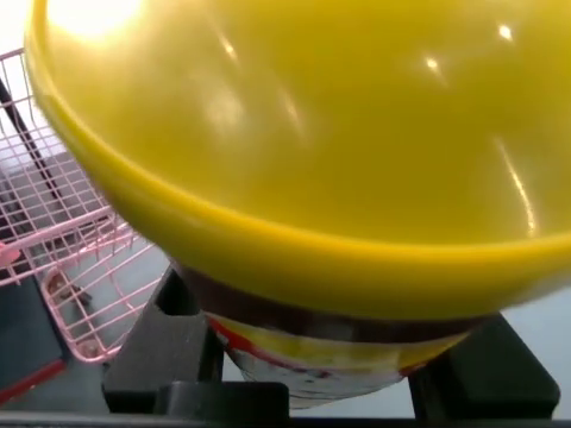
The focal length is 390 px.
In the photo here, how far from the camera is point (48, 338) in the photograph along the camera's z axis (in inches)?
37.03

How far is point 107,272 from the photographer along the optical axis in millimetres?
1139

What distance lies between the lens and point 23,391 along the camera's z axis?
923 millimetres

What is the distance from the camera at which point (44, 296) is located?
981 millimetres

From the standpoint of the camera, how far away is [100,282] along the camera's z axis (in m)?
1.124

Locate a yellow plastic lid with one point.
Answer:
(300, 155)

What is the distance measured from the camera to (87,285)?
43.42 inches
